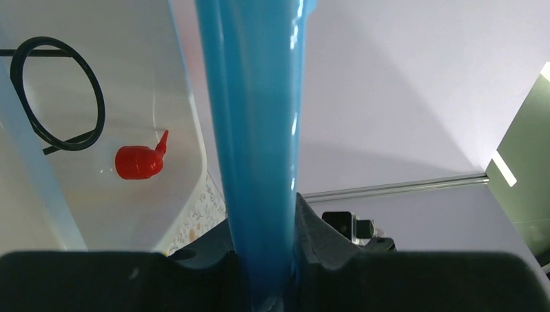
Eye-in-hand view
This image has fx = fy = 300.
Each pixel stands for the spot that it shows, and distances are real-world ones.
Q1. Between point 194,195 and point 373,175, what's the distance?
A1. 0.834 m

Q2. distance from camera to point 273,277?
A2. 0.081 m

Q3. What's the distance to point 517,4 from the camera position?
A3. 0.601 m

